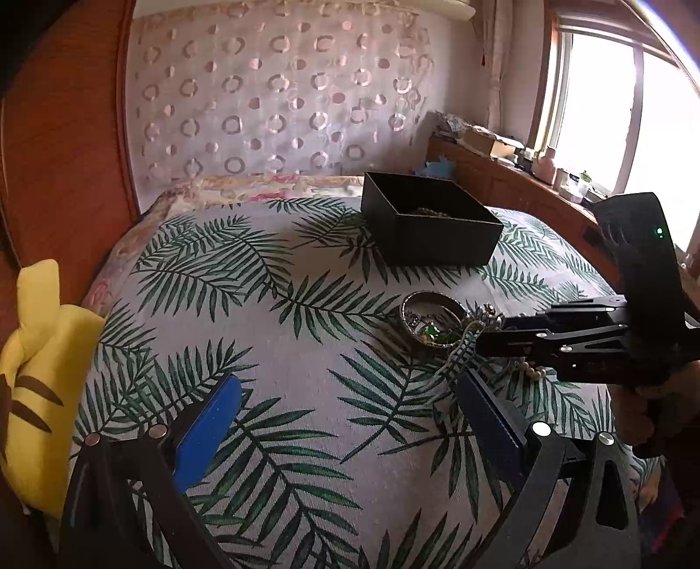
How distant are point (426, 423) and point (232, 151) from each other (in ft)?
6.903

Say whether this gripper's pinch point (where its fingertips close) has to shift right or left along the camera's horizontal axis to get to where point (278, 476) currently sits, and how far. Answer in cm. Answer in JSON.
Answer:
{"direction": "left", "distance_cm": 3.8}

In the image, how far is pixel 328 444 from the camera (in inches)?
5.28

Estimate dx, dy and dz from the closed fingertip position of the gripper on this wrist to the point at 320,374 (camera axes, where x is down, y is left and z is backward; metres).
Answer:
(0.014, 0.019, -0.037)

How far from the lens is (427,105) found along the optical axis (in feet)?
5.734

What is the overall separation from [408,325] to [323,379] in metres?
0.076

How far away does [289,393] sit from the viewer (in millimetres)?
155

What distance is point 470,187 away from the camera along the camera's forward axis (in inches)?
65.49

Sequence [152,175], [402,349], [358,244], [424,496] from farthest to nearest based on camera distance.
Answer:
1. [152,175]
2. [358,244]
3. [402,349]
4. [424,496]

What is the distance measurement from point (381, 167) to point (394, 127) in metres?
0.369

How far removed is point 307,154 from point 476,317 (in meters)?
2.026

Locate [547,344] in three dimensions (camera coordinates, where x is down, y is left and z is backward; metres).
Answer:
(0.027, -0.115, -0.125)

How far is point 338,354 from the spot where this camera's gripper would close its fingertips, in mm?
51

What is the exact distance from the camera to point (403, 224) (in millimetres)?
228

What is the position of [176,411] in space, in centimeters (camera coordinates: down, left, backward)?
(7.1, 10.8, -13.1)

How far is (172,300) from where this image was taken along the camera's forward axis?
199 millimetres

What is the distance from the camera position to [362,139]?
1855 millimetres

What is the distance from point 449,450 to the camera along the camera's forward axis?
134 mm

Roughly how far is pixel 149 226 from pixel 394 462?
1041mm

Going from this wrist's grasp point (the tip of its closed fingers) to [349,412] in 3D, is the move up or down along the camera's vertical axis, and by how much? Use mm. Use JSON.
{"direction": "down", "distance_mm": 33}

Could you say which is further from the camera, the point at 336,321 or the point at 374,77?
the point at 374,77

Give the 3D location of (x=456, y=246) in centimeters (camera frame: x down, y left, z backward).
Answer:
(-5.2, -10.8, -25.4)

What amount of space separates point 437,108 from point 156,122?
2.233 m

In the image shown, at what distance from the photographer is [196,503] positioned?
0.094 metres

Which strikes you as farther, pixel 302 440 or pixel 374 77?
pixel 374 77

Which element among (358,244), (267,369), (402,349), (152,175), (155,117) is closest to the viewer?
(267,369)

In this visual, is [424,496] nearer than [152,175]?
Yes
